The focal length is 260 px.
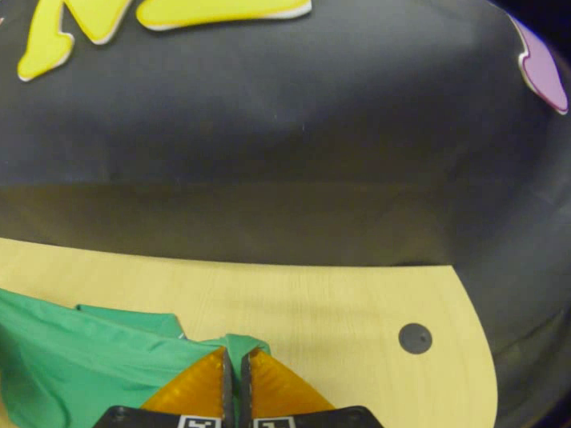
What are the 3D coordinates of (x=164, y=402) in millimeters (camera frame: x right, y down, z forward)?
(-42, 80, 62)

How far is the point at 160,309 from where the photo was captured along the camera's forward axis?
0.282 meters

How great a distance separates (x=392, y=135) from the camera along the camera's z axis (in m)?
0.212

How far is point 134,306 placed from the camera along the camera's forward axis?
0.278 m

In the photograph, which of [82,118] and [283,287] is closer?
[82,118]

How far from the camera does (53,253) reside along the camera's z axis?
1.085ft

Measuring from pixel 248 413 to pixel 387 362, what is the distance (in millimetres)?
255

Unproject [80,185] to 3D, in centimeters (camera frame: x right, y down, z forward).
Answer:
(-25.0, -4.9, 24.1)

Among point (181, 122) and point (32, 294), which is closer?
point (181, 122)

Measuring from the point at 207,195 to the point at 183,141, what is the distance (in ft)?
0.247

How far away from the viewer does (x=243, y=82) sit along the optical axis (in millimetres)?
183

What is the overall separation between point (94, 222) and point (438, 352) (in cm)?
53.0

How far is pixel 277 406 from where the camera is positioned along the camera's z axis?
0.070 m

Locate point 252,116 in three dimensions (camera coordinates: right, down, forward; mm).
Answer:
(-24, -95, 201)

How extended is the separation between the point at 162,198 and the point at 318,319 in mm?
254

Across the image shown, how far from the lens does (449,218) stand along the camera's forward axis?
293 millimetres

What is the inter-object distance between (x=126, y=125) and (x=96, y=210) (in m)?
0.157

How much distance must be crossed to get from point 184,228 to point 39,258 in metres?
0.346

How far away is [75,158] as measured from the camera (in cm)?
21.7

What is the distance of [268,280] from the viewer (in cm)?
35.1
